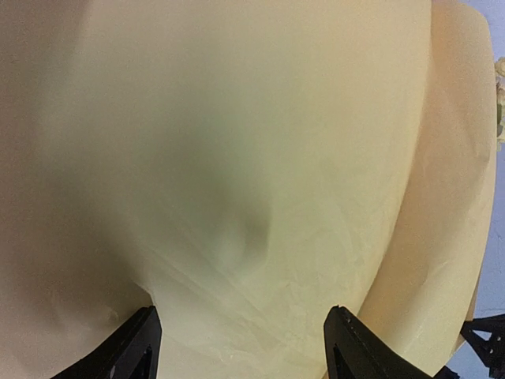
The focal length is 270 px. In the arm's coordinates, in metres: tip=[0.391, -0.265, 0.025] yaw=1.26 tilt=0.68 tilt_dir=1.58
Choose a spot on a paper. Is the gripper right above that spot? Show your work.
Paper: pixel (207, 155)
Going straight down, the gripper lands at: (219, 296)
Gap right in the picture ~ -0.002 m
Gap up in the picture ~ 0.060 m
Picture right, in the arm's axes = (cos(yaw), sin(yaw)) = (cos(1.26), sin(1.26)) = (0.306, 0.952)
Picture up, in the arm's axes = (-sin(yaw), cos(yaw)) = (-0.952, 0.306)
Move = gap right * picture right + gap up * picture up = -0.002 * (0.306, 0.952) + 0.060 * (-0.952, 0.306) = (-0.058, 0.016) m
New position = tip + move = (0.391, -0.265) + (-0.058, 0.016) = (0.333, -0.249) m
Length of the move = sqrt((-0.058)**2 + 0.016**2) = 0.060 m
Lined up (within 0.02 m)? 0.060 >= 0.02, so no
